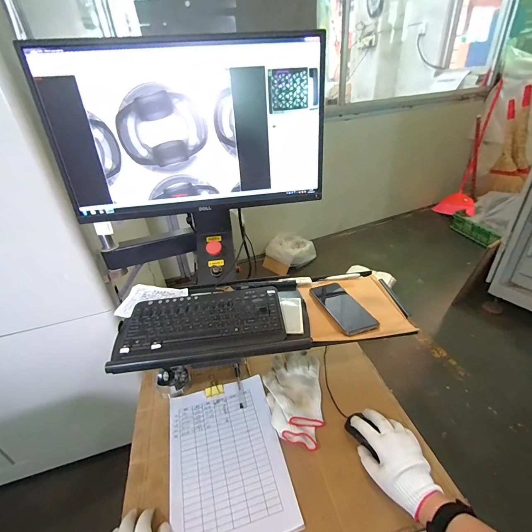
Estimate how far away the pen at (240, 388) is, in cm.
69.3
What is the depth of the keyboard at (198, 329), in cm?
61.4
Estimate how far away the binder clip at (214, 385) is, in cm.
69.0
